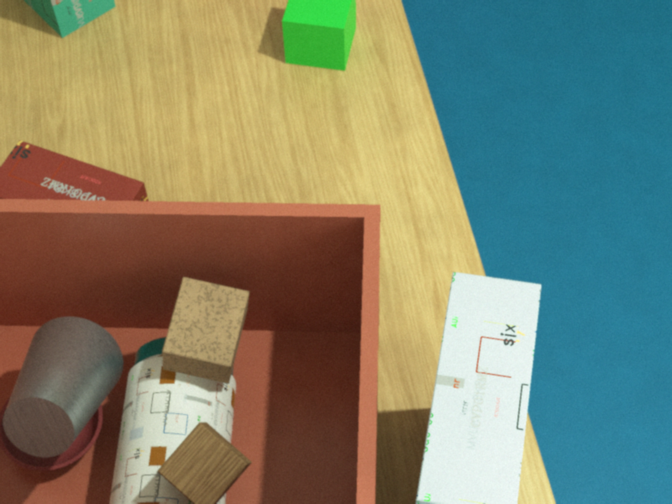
Of the cube at (319, 32) and the cup at (61, 385), the one sitting further away is the cube.
The spot at (154, 43) is more remote from the camera than the block at (204, 465) by 39 cm.
Comparing the spot at (447, 328) with the spot at (658, 63), the nearer to the camera is the spot at (447, 328).
Looking at the spot at (543, 187) and the spot at (304, 313), the one further back is the spot at (543, 187).
Measured from the camera, the box at (205, 330) is 87 cm away.
